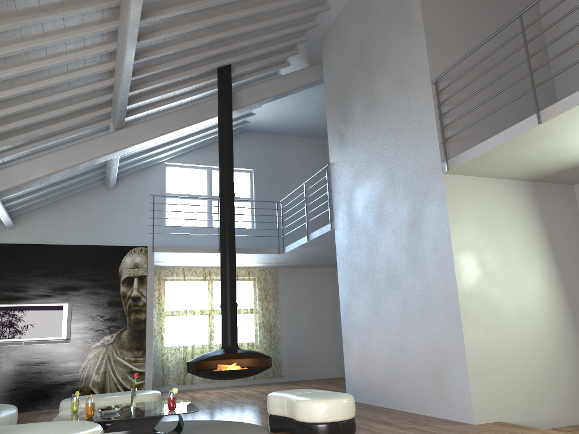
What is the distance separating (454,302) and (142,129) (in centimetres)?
523

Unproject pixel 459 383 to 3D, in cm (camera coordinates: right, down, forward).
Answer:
(168, 165, 494)

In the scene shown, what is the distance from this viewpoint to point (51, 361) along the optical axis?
7916mm

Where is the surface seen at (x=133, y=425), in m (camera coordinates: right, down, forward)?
(-1.31, 1.74, 4.19)

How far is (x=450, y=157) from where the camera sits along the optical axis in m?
5.42

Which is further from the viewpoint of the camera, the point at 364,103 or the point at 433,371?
the point at 364,103

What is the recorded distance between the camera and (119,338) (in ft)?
27.4

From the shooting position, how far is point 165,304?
50.6 ft

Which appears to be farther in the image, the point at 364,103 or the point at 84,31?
the point at 364,103

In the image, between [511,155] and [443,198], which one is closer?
[511,155]

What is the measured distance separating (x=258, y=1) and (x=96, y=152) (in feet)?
10.4

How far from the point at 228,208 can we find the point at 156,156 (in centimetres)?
392

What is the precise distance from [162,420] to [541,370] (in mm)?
4292

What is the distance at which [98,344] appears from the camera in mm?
8214

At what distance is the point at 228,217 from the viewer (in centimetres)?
727

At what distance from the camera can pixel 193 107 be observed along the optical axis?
8.11m

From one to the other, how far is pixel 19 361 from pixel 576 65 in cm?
882

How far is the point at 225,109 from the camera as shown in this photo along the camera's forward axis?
7679mm

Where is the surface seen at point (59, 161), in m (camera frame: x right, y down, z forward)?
(-3.28, -0.79, 7.15)

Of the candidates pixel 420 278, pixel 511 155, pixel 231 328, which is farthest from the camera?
pixel 231 328

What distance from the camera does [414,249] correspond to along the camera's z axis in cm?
574

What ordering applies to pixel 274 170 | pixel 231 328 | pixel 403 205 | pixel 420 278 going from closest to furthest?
1. pixel 420 278
2. pixel 403 205
3. pixel 231 328
4. pixel 274 170

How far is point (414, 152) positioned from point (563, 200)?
6.07ft
